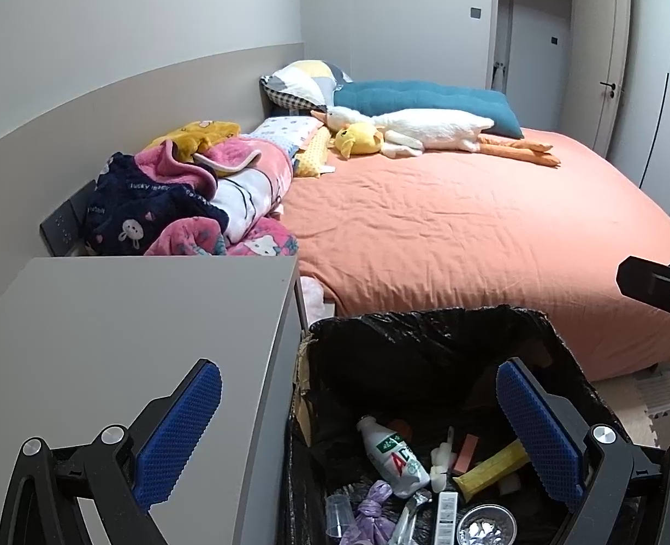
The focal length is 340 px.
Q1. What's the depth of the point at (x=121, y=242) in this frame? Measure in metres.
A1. about 0.504 m

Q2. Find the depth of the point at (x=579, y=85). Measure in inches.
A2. about 82.7 in

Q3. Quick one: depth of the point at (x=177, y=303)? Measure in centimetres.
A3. about 31.4 cm

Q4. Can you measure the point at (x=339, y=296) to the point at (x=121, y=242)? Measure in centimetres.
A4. about 47.5 cm

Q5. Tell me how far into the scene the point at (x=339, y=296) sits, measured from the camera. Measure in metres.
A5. about 0.762 m

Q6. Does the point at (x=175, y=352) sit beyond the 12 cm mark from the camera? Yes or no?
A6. yes

